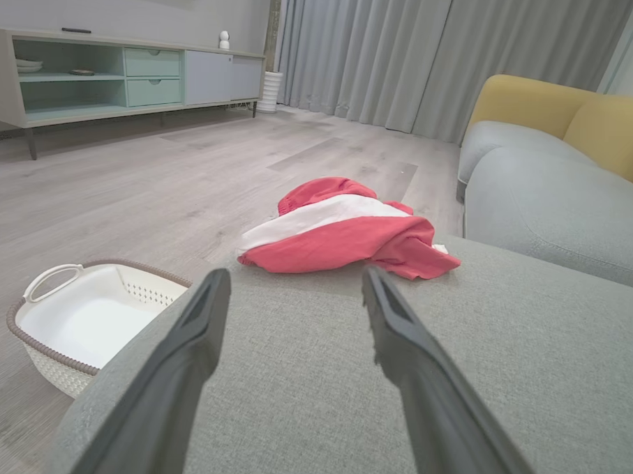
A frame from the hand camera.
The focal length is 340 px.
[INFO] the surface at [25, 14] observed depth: 4.9 ft.
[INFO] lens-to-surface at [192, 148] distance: 6.3 ft.
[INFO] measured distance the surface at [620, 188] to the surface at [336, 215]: 4.1 ft.
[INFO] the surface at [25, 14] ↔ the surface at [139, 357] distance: 6.9 ft.
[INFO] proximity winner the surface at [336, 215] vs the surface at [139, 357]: The surface at [139, 357].
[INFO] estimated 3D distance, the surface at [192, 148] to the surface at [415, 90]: 8.3 ft.
